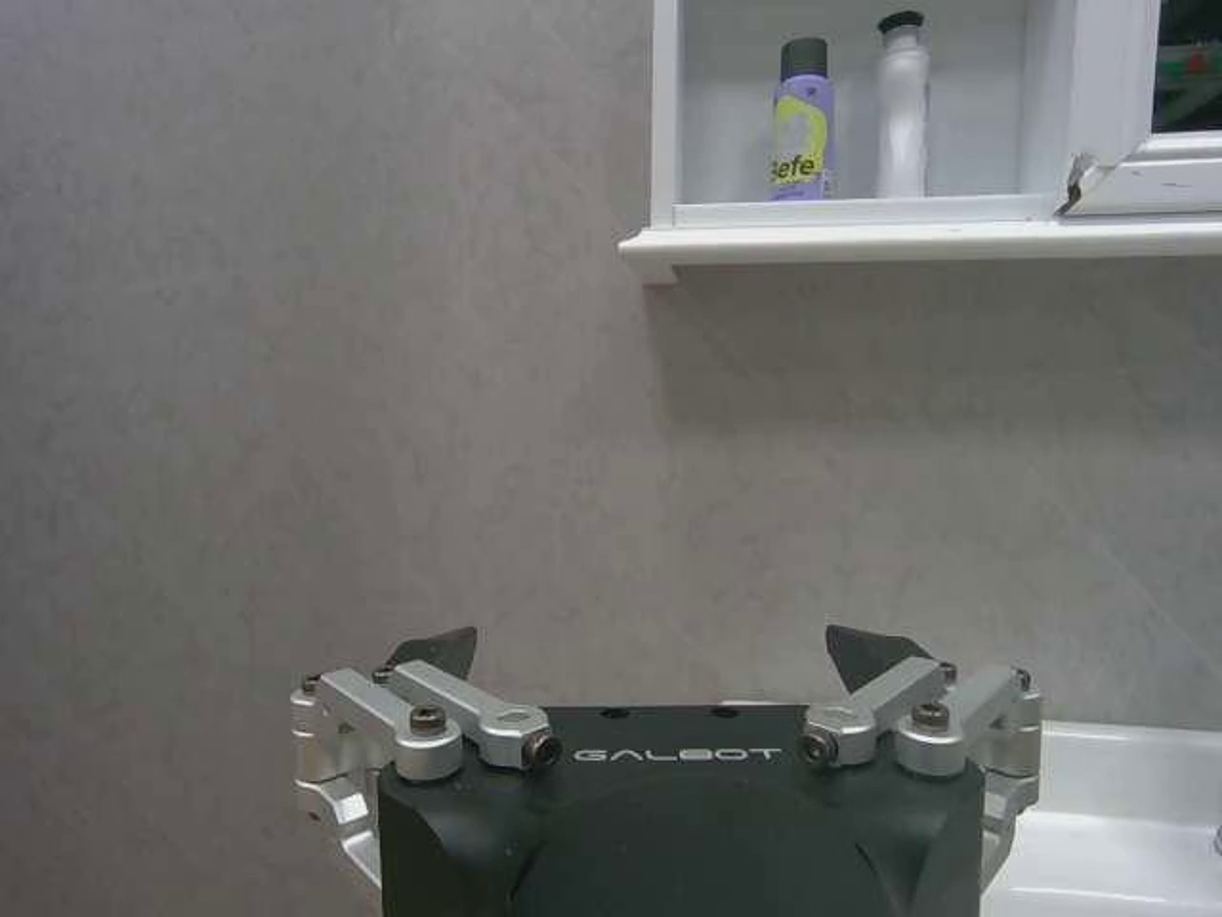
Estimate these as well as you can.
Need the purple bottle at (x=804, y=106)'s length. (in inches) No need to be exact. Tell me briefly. Probably 5 inches.
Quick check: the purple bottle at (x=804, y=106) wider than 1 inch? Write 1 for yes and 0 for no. 1
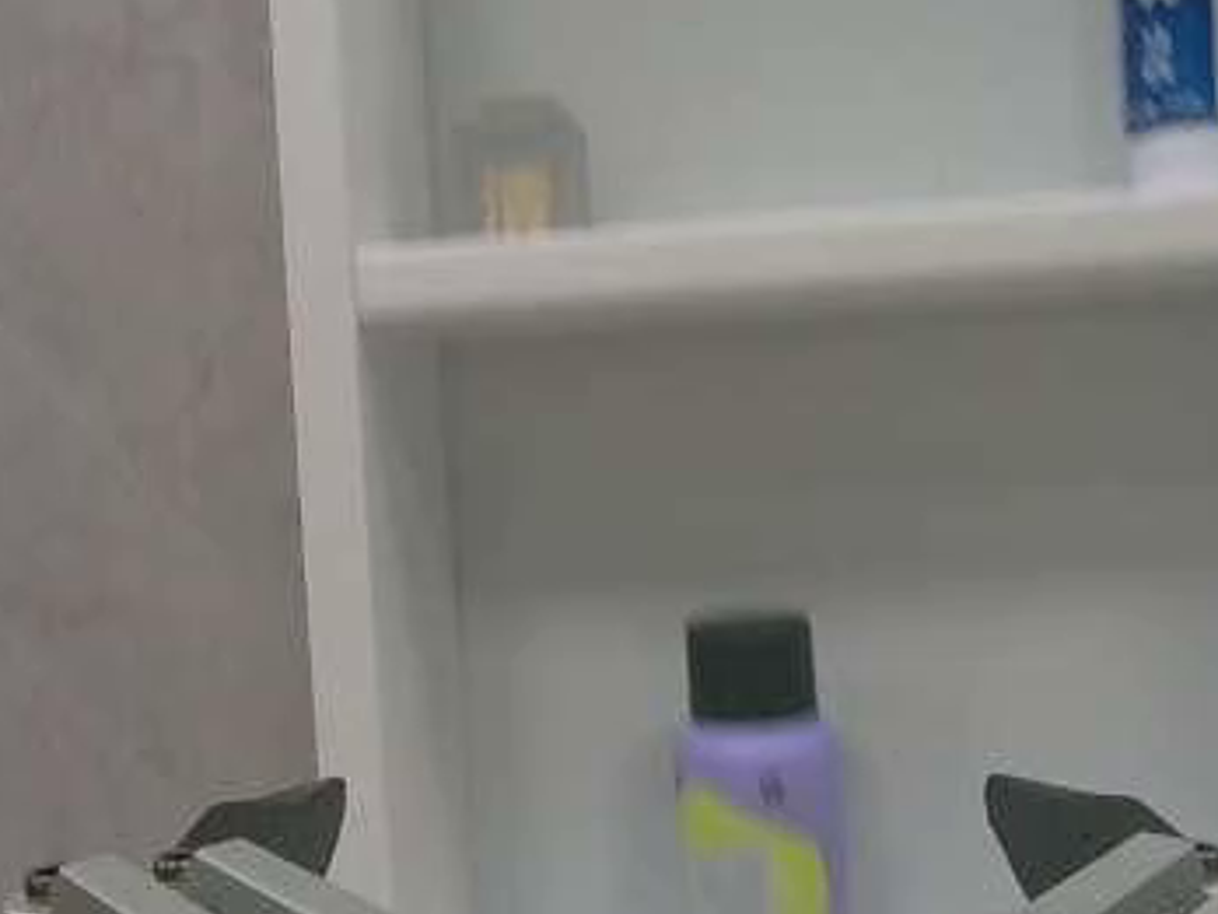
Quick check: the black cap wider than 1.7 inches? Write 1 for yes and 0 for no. 0
